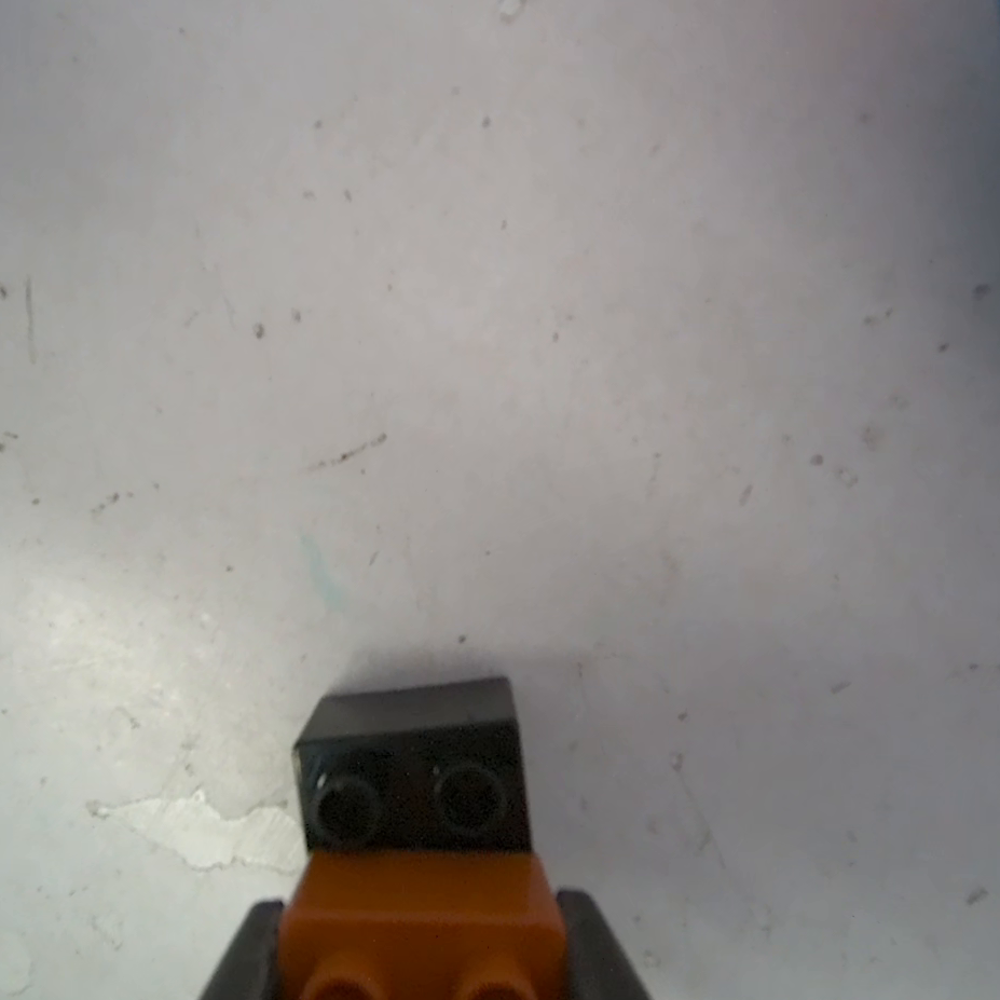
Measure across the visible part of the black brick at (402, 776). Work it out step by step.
Actual size ≈ 3.1 cm
Edges: (298, 788), (522, 763)
Size in the image = √((522 − 298)² + (788 − 763)²) = 225 px
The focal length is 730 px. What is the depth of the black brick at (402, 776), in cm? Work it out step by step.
Distance from the camera = focal length × actual size ÷ size in the image = 730 × 3.1 ÷ 225 = 10.1 cm
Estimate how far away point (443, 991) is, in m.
0.080
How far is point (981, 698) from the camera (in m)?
0.114
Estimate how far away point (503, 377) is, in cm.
11.2
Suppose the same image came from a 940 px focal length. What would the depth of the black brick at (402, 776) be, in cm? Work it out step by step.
Distance from the camera = focal length × actual size ÷ size in the image = 940 × 3.1 ÷ 225 = 13.0 cm
